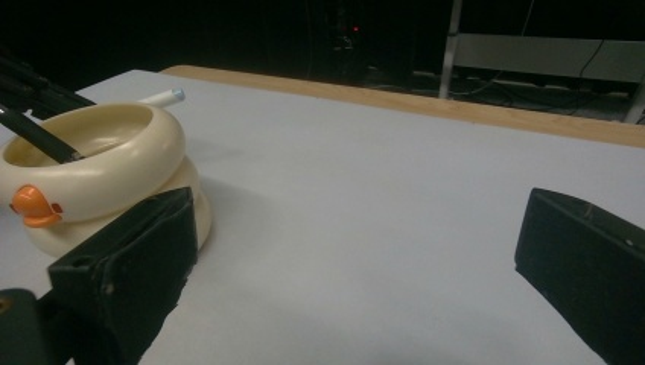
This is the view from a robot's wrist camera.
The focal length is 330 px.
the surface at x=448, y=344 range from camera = 7.0 in
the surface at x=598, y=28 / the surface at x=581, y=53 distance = 9.1 in
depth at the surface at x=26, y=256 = 9.9 in
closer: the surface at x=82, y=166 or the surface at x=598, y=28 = The surface at x=82, y=166
